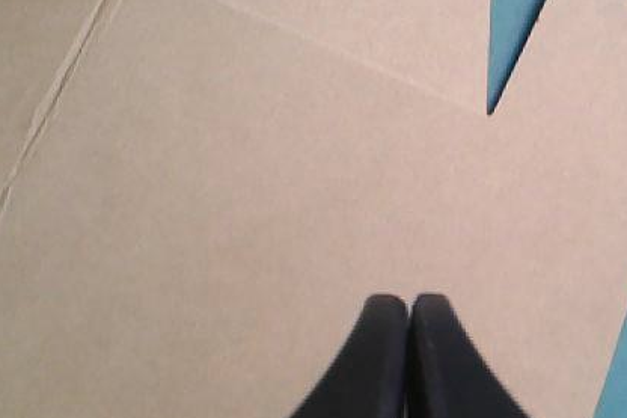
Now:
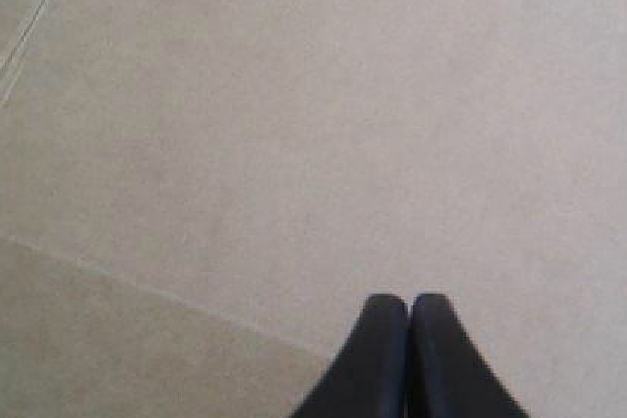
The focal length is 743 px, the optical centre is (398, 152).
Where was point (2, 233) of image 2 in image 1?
out of view
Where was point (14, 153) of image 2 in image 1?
out of view
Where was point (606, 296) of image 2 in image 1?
out of view
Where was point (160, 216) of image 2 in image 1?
out of view
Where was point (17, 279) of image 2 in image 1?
out of view
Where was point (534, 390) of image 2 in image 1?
out of view
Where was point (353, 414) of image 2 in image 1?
on the gripper
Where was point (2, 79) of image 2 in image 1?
out of view
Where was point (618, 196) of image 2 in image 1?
out of view
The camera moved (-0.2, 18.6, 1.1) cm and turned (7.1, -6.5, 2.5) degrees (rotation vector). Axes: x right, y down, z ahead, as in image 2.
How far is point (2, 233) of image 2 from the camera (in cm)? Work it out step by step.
Match in image 1: out of view, so can't triangulate
Depth ~ 27.6 cm
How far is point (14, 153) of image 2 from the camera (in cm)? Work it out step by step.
Match in image 1: out of view, so can't triangulate
Depth ~ 28.4 cm
